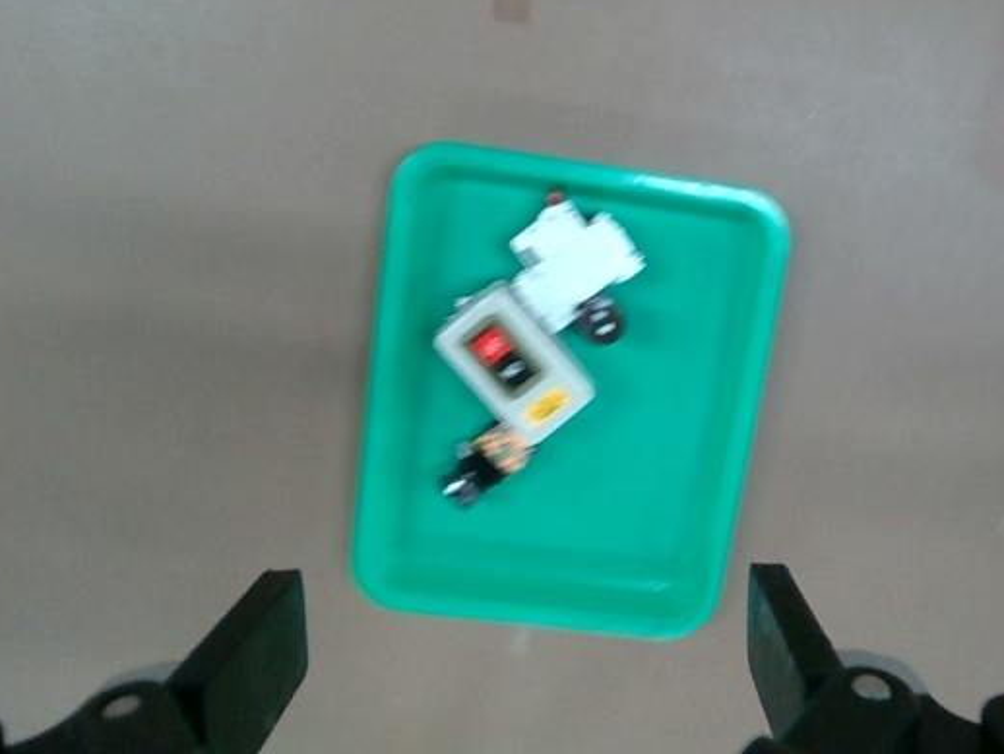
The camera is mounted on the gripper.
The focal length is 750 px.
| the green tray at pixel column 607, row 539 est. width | 26.7 cm |
